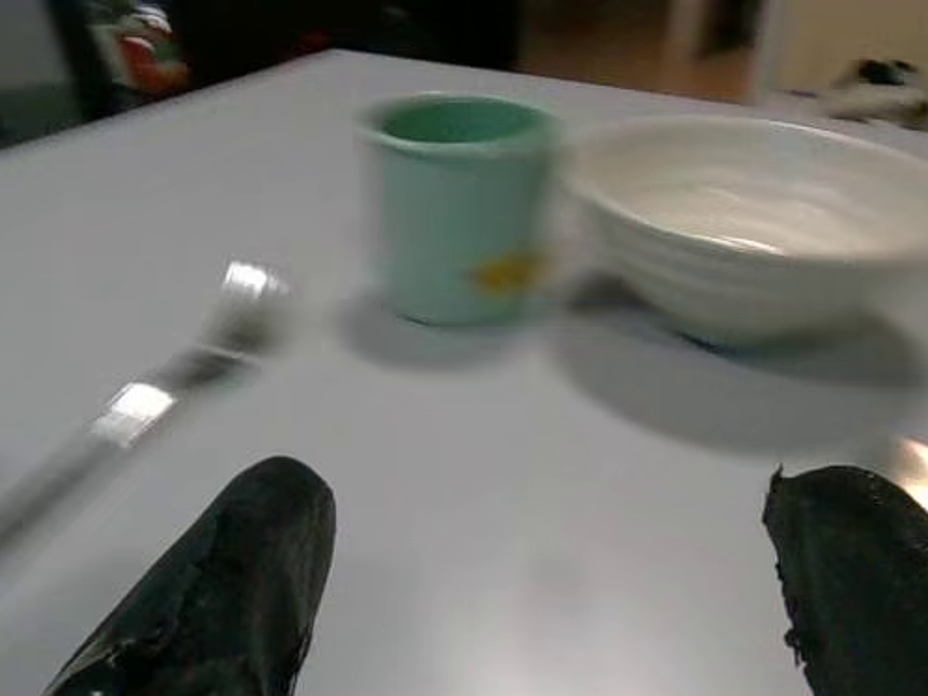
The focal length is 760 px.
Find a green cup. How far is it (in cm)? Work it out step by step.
Location: (458, 204)
Endpoints: (378, 209), (542, 209)
Apparent span = 542 − 378 = 164 px
Physical span ≈ 6.8 cm
Distance from the camera = focal length × physical span ÷ apparent span = 760 × 6.8 ÷ 164 = 31.5 cm
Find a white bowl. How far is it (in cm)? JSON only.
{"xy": [768, 222], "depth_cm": 37.1}
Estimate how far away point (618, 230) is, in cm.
29.6
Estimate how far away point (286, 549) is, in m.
0.08
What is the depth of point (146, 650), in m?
0.06
